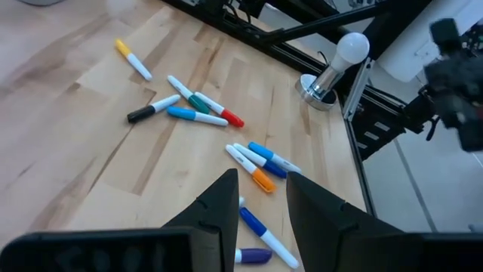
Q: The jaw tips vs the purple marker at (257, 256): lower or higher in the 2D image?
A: Higher
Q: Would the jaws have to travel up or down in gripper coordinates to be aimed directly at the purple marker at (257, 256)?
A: down
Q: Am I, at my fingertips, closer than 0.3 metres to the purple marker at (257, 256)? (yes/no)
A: Yes
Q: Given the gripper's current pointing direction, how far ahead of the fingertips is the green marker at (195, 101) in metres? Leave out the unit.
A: 0.256
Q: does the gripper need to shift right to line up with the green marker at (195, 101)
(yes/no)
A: No
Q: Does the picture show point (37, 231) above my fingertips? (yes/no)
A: No
